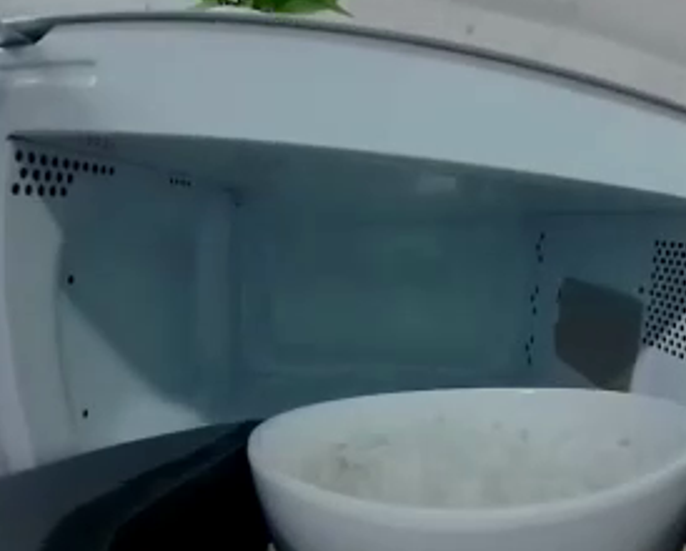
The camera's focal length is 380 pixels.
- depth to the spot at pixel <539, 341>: 13 in
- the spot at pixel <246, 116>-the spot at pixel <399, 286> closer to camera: the spot at pixel <246, 116>
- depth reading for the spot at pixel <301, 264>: 15 in
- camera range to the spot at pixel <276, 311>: 15 in
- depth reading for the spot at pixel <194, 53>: 4 in
